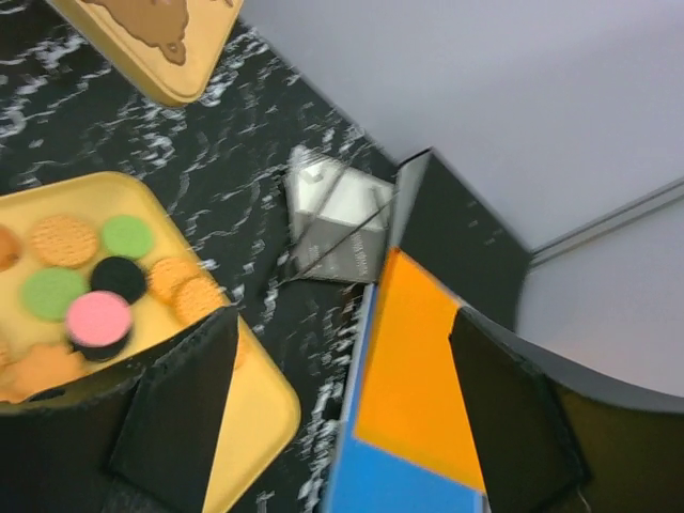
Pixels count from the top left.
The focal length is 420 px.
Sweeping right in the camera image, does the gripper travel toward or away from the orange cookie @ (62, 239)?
away from
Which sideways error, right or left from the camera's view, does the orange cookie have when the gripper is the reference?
left
